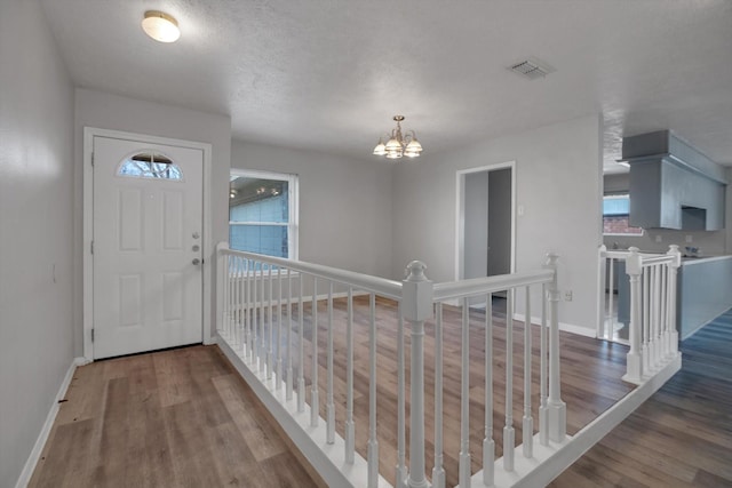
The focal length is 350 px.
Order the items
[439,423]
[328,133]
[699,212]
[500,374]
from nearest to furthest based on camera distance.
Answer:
[439,423], [500,374], [328,133], [699,212]

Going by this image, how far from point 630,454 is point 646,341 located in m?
1.19

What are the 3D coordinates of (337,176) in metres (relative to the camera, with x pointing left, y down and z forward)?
(0.44, -1.07, 5.53)

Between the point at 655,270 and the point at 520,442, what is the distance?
1.89 m

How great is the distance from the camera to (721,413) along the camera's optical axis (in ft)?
7.06

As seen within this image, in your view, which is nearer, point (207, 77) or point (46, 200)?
point (46, 200)

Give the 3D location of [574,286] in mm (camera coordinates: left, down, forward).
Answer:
(-2205, 447, 3689)

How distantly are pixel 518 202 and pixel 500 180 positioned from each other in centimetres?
189

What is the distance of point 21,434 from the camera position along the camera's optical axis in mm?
1549

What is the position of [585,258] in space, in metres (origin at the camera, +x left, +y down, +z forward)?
(-2.26, 0.15, 3.60)

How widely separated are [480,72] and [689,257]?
4.95m

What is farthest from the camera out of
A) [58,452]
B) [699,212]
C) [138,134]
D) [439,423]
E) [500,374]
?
[699,212]

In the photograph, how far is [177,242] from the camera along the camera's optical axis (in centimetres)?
328

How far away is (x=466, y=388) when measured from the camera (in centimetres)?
130

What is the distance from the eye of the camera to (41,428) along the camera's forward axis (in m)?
1.86

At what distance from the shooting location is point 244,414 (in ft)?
6.96

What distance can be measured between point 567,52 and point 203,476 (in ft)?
10.6

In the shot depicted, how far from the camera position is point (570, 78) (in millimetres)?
2717

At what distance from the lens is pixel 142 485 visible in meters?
1.53

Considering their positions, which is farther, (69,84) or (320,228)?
(320,228)

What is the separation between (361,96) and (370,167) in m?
2.78

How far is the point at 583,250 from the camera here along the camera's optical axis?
361cm

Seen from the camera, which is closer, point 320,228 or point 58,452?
point 58,452
